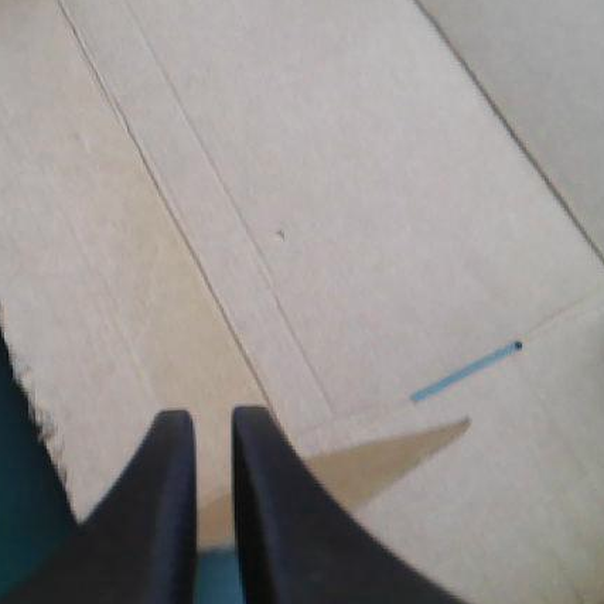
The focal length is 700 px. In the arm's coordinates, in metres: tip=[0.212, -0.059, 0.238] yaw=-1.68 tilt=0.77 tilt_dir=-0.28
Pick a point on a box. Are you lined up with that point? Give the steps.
Box: pixel (326, 184)
Spot straight below the gripper: (148, 519)
Offset right in the picture: about 0.084 m
Offset up in the picture: about 0.150 m
Picture right, in the arm's axes = (cos(yaw), sin(yaw)) = (cos(-1.68), sin(-1.68)) = (-0.109, -0.994)
Picture up, in the arm's axes = (-sin(yaw), cos(yaw)) = (0.994, -0.109)
Move = offset right * picture right + offset up * picture up = 0.084 * (-0.109, -0.994) + 0.150 * (0.994, -0.109) = (0.140, -0.100) m
New position = tip + move = (0.212, -0.059) + (0.140, -0.100) = (0.352, -0.159) m
Length of the move = sqrt(0.140^2 + (-0.100)^2) = 0.172 m
Lined up (within 0.02 m)? 0.172 >= 0.02, so no
